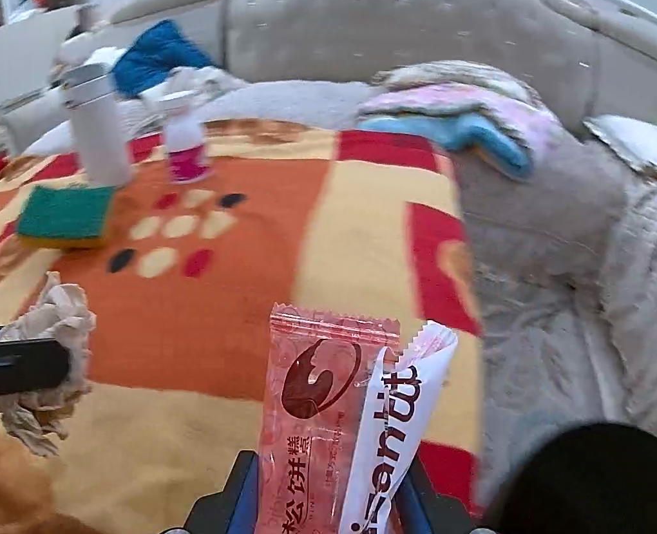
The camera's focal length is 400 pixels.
The spot at pixel (165, 252) lies at roughly 321mm from the camera.
From the lens, the spot at pixel (506, 244) is about 1017mm away.
The range from the camera to the spot at pixel (328, 336) is 110mm.
The z-distance from the camera to the spot at pixel (186, 174) is 428mm.
The segment joining the spot at pixel (364, 114) and the spot at pixel (165, 252) has a length of 827mm.
The spot at pixel (364, 114) sits 1009mm from the camera.
